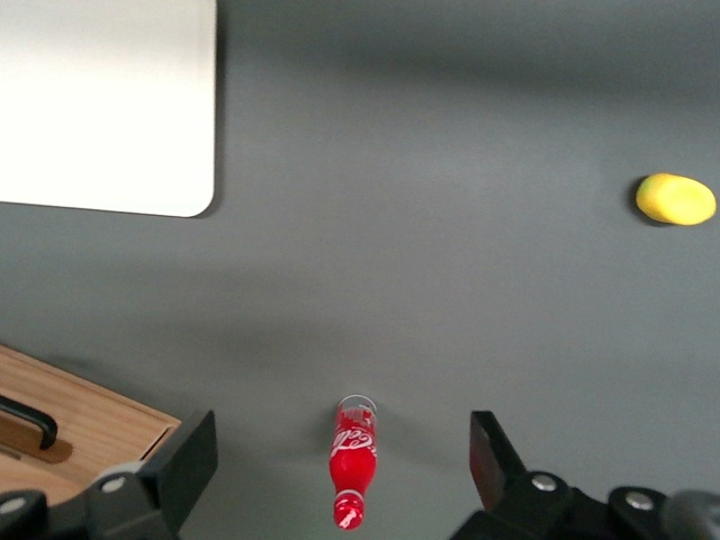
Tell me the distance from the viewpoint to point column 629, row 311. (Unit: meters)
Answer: Roughly 0.547m from the viewpoint.
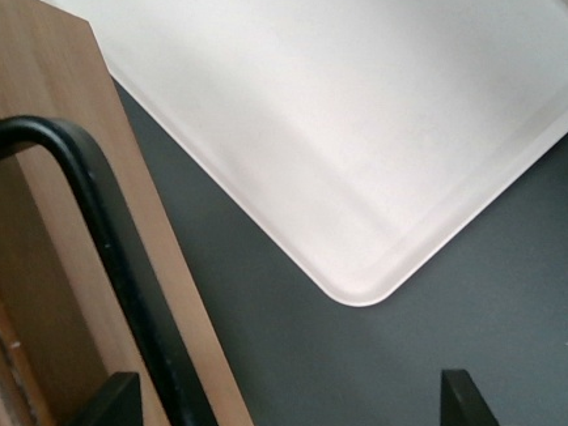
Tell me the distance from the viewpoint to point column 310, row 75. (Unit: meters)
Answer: Roughly 0.373m from the viewpoint.
